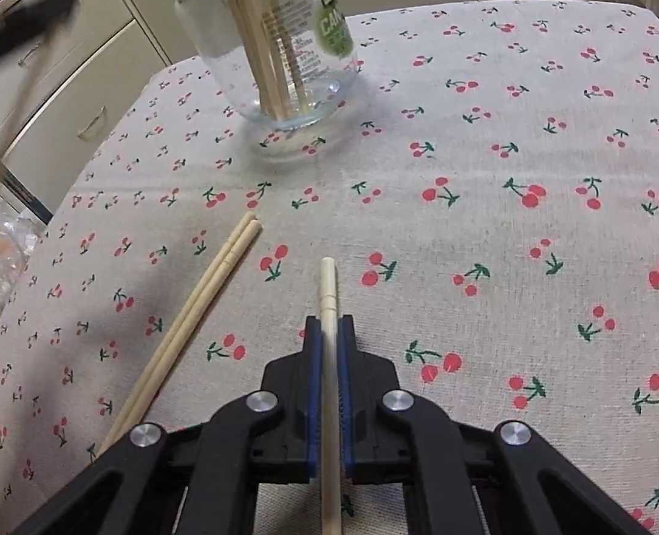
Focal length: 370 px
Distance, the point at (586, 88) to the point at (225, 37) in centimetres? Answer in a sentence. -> Taking depth into account, the point at (586, 88) and the point at (225, 37) are 19.3 centimetres apart.
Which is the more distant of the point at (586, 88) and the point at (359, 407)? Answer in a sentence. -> From the camera's viewpoint, the farther of the point at (586, 88) and the point at (359, 407) is the point at (586, 88).
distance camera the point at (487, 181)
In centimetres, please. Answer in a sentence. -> Judging by eye, the point at (487, 181) is 14.4 centimetres from the camera.
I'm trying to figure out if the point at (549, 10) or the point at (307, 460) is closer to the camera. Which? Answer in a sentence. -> Between the point at (549, 10) and the point at (307, 460), the one more in the foreground is the point at (307, 460).
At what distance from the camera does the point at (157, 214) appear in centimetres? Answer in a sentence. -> The distance between the lens and the point at (157, 214) is 21.0 centimetres.
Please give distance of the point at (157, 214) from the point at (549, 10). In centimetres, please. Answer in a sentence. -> In the real scene, the point at (157, 214) and the point at (549, 10) are separated by 31.3 centimetres, point to point.
